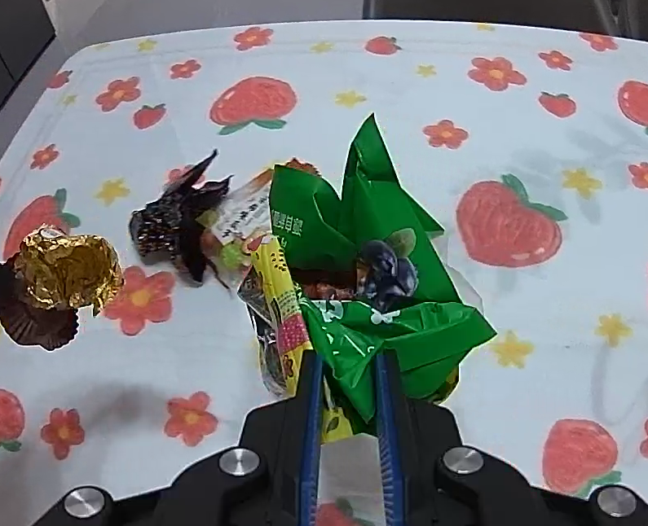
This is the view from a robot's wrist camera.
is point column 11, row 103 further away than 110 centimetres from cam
Yes
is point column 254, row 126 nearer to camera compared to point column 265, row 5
Yes
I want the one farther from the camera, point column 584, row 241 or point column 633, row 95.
point column 633, row 95
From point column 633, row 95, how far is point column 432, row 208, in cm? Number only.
25.3
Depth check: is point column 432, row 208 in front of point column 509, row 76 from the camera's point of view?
Yes
